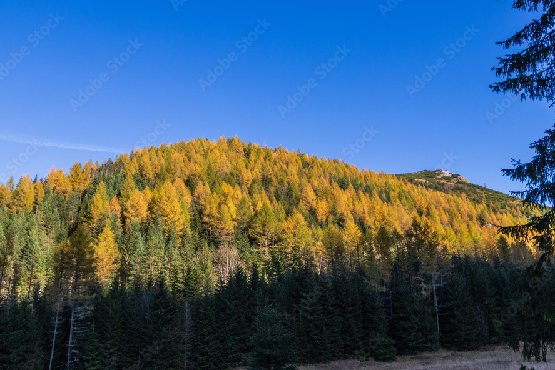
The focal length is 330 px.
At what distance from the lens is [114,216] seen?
63005mm

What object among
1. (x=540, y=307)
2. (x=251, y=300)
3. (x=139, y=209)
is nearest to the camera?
(x=540, y=307)

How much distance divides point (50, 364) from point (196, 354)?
46.9 feet

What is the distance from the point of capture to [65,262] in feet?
119

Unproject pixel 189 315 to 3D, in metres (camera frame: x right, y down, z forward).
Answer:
(-10.48, 15.56, 39.89)

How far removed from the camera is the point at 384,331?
40.9m

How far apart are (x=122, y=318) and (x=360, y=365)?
88.6 ft

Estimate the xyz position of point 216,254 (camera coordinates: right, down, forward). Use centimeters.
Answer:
(-1138, 1291, 6241)

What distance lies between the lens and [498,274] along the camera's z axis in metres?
52.9

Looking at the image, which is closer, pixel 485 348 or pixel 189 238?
pixel 485 348

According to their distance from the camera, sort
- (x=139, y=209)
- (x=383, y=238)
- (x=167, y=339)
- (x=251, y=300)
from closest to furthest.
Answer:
1. (x=167, y=339)
2. (x=251, y=300)
3. (x=383, y=238)
4. (x=139, y=209)

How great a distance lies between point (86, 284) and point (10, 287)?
21.5m

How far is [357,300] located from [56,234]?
55.3 meters

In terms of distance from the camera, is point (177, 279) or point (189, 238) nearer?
point (177, 279)

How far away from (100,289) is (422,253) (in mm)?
42375

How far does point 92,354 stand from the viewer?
33965 mm

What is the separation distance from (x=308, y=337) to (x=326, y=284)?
6.79 metres

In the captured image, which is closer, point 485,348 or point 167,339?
point 167,339

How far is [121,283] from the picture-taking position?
44.7m

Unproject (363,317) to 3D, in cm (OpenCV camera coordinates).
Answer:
(1109, 1713, 4354)

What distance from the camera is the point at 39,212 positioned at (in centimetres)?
6520

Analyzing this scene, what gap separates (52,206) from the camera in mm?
71595

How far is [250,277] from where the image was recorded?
150 feet
